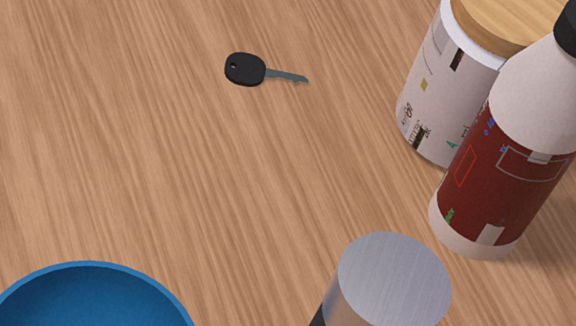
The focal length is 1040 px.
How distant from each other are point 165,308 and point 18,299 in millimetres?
66

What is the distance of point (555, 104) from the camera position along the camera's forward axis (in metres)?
0.475

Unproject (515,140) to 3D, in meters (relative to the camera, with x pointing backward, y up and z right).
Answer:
(-0.493, 0.011, 0.108)

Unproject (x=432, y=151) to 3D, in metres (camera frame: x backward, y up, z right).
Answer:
(-0.589, 0.007, 0.082)

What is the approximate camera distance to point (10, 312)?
459 millimetres

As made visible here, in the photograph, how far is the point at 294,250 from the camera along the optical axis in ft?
1.786

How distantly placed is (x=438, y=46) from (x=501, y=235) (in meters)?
0.106

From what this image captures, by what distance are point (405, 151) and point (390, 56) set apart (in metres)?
0.075

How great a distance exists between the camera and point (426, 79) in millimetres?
568

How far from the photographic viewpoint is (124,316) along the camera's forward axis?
484 mm

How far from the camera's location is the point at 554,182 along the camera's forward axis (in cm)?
51.8

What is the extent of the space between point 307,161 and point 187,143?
0.224 feet

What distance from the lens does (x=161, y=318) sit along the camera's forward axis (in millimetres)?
476

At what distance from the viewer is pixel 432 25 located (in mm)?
562

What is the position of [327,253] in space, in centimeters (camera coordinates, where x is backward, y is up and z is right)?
(-54.8, -4.8, 2.1)

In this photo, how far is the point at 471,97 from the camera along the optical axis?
55.0 cm

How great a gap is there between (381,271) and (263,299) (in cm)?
26.4
